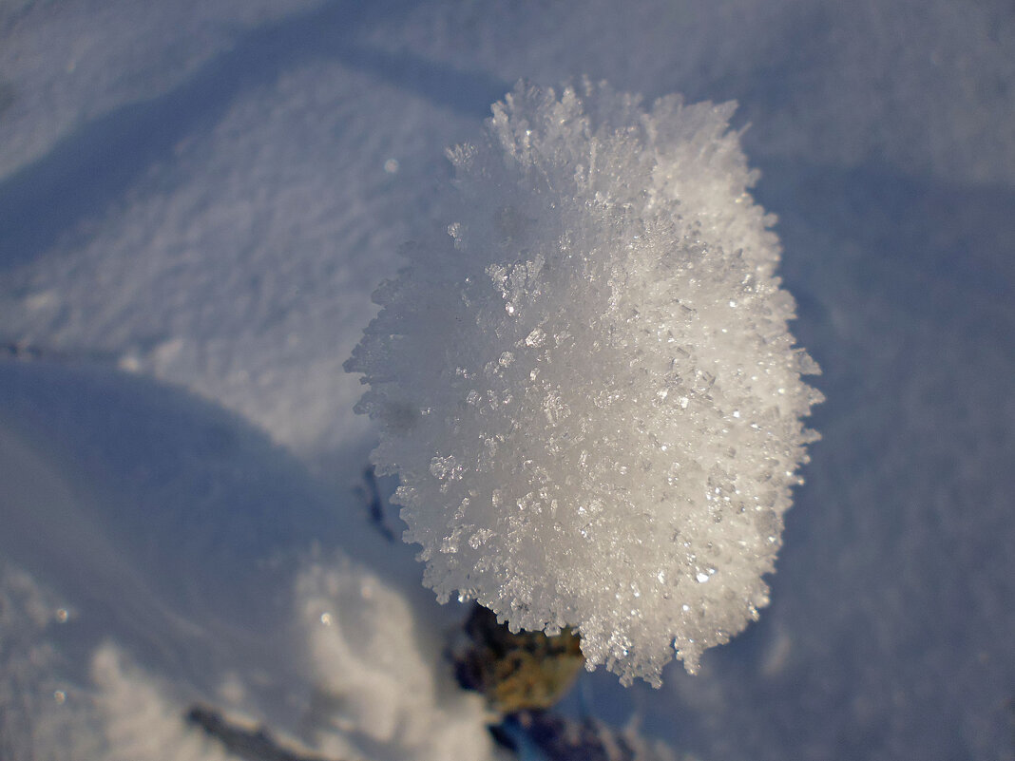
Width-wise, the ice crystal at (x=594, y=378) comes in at 4.2 centimetres.
